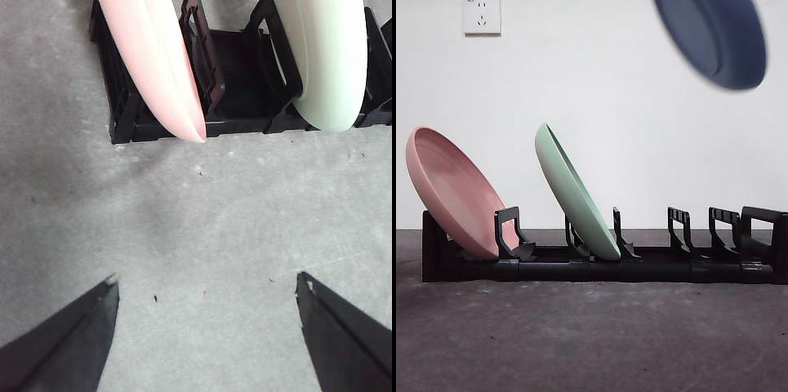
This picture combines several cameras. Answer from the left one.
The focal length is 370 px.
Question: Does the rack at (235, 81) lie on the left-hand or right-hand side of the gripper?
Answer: right

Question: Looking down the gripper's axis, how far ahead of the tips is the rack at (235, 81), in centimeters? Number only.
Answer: 30

